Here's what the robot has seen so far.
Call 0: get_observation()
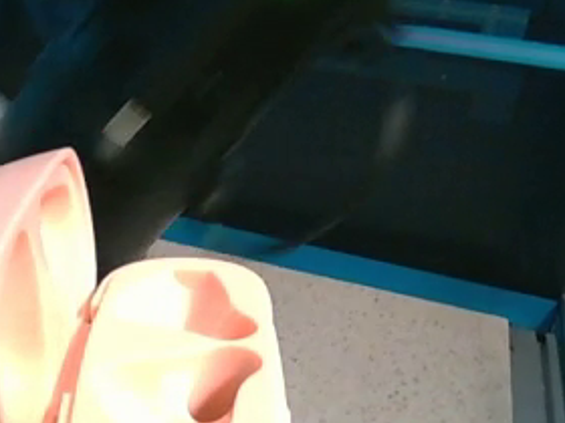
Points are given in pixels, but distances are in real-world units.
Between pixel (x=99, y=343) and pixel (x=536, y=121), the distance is 26 inches.
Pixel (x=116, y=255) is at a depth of 8 inches.
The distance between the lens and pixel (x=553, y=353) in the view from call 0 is 27 inches.
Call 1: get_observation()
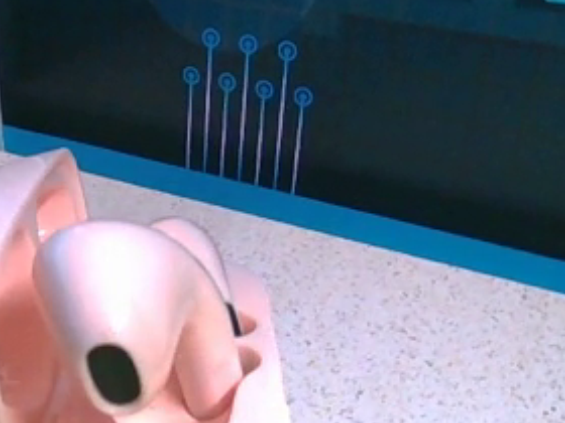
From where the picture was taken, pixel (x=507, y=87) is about 25 inches away.
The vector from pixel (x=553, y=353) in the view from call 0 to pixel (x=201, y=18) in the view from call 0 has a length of 23 inches.
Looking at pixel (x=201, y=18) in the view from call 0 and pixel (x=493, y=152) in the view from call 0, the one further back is pixel (x=493, y=152) in the view from call 0.
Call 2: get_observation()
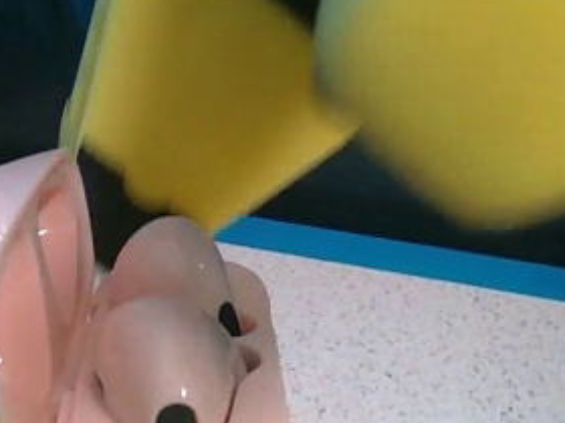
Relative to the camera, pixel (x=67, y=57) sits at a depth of 29 inches.
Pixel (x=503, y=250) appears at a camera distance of 27 inches.
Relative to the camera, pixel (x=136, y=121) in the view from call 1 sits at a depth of 31 inches.
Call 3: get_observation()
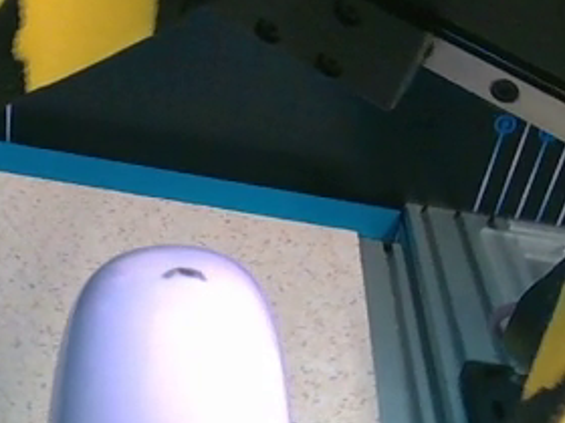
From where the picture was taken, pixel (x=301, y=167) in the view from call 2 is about 5 inches away.
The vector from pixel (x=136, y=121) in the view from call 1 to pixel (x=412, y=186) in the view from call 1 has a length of 11 inches.
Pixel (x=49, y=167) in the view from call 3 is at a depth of 27 inches.
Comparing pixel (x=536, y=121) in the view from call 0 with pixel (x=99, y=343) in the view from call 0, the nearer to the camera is pixel (x=99, y=343) in the view from call 0.
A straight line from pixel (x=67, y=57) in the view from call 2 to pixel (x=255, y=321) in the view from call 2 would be 27 inches long.
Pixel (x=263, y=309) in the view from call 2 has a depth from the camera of 3 inches.
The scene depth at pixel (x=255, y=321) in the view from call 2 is 3 inches.
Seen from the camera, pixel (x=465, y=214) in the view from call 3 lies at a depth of 28 inches.
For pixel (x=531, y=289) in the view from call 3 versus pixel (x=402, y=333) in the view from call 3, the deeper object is pixel (x=402, y=333) in the view from call 3.
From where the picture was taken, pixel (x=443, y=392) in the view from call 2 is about 21 inches away.
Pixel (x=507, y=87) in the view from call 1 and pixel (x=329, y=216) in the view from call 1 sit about 7 inches from each other.
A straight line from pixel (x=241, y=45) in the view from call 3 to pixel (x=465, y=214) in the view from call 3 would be 10 inches long.
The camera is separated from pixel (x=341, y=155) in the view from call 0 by 29 inches.
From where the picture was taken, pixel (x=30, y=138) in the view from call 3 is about 28 inches away.
